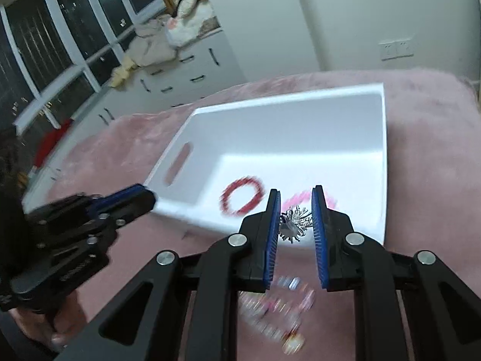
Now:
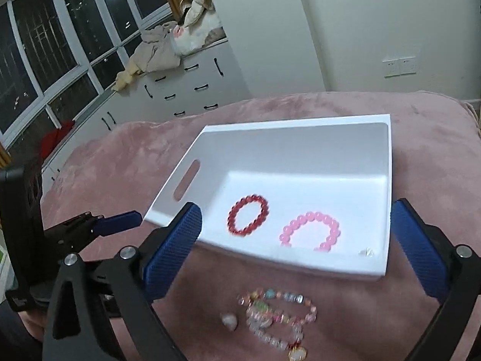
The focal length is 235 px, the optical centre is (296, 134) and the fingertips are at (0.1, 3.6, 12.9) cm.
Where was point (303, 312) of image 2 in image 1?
[300, 296]
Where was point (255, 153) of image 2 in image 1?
[247, 133]
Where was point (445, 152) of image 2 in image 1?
[444, 125]
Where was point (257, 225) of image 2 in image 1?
[252, 206]
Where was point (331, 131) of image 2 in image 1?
[323, 104]
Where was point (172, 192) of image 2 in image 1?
[163, 177]
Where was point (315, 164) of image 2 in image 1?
[308, 141]
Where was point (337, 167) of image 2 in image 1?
[331, 142]
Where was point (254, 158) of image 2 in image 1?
[247, 138]
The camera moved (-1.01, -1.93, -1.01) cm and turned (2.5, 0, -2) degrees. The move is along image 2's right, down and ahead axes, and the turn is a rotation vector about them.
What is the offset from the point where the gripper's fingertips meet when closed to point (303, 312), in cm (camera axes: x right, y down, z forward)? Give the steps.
In image 1: (300, 296)
Lens distortion: too large to triangulate
Depth ≈ 20.6 cm
Right of the camera ≈ 0.8 cm
Down from the camera ≈ 19.7 cm
Offset = (right, down, depth) - fingertips = (0.8, 19.7, 20.6) - (0.1, 3.6, 12.9) = (0.7, 16.1, 7.7) cm
If I closed now, would that point be between the fingertips? no
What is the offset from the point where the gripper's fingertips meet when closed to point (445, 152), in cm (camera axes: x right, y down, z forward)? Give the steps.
In image 1: (444, 125)
Lens distortion: too large to triangulate
Depth ≈ 29.0 cm
Right of the camera ≈ 21.6 cm
Down from the camera ≈ 2.6 cm
Offset = (right, down, depth) - fingertips = (21.6, 2.6, 29.0) - (0.1, 3.6, 12.9) = (21.5, -1.0, 16.1) cm
If I closed now, would that point be between the fingertips? no
